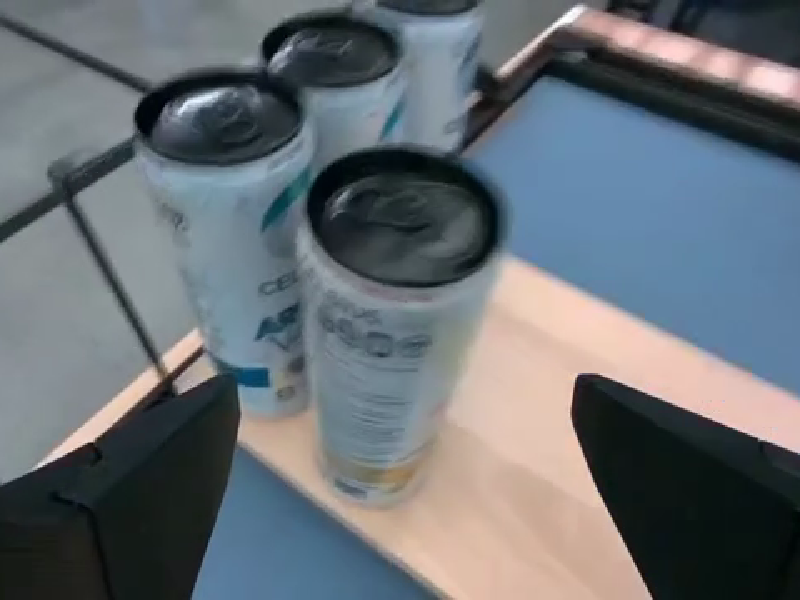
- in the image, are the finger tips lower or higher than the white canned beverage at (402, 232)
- The finger tips are lower in the image.
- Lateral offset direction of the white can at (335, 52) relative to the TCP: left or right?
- For the white can at (335, 52), it's left.
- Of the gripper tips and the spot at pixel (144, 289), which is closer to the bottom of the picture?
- The gripper tips are nearer the bottom of the picture than the spot at pixel (144, 289).
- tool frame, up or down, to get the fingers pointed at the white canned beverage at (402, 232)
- You'd move up.
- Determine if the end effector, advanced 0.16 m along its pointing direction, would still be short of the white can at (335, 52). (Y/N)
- N
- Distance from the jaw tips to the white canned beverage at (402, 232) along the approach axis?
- Roughly 4.5 cm.
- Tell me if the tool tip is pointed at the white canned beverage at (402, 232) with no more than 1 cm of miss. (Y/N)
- N
